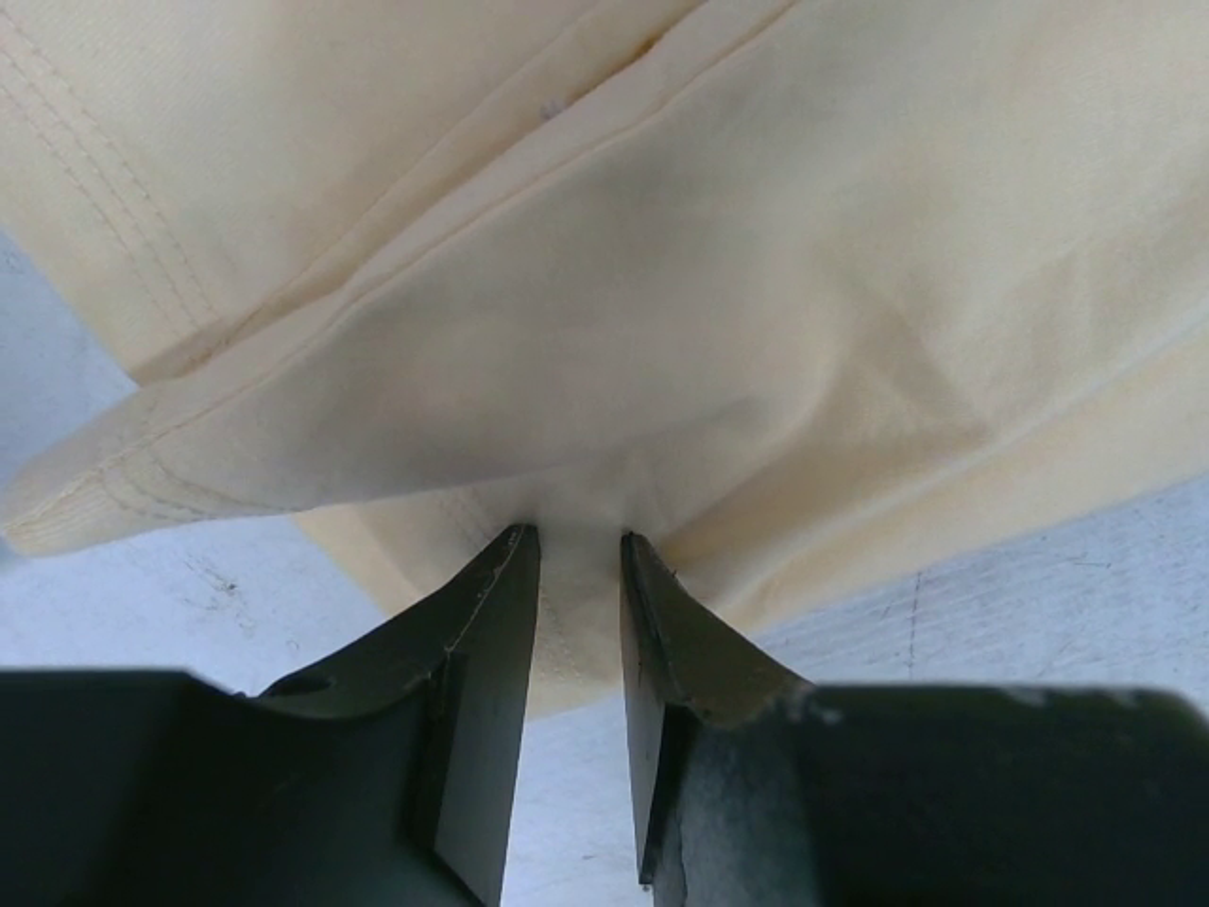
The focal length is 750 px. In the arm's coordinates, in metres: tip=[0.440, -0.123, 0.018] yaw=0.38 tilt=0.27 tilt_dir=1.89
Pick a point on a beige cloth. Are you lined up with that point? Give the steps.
Beige cloth: pixel (817, 293)
Going straight down, the gripper lands at: (575, 545)
Offset right in the image ≈ 0.039 m
Offset up in the image ≈ 0.054 m
Image right, in the arm's axes = (cos(yaw), sin(yaw)) = (cos(0.38), sin(0.38)) = (0.929, 0.371)
Image up, in the arm's axes = (-sin(yaw), cos(yaw)) = (-0.371, 0.929)
Move = offset right × image right + offset up × image up = 0.039 × (0.929, 0.371) + 0.054 × (-0.371, 0.929) = (0.016, 0.065) m
New position = tip + move = (0.440, -0.123) + (0.016, 0.065) = (0.456, -0.058) m
Distance to move = √(0.016² + 0.065²) = 0.067 m
Lined up (within 0.02 m)? 0.067 ≥ 0.02, so no
